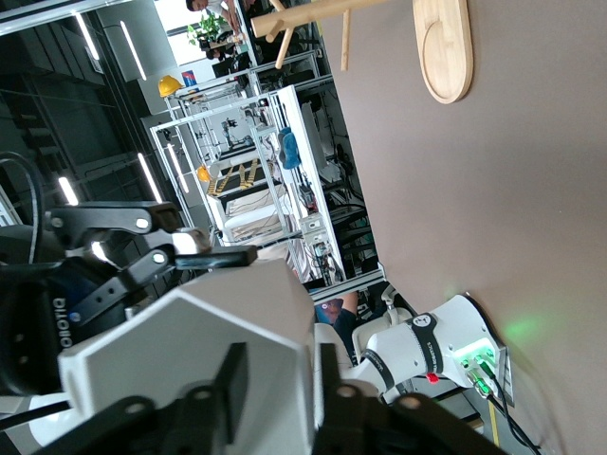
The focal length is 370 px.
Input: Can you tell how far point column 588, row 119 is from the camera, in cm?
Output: 39.7 cm.
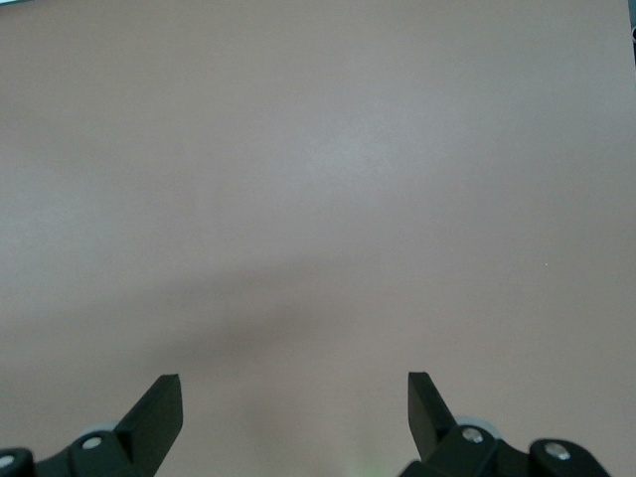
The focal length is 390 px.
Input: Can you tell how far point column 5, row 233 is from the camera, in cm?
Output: 64.5 cm.
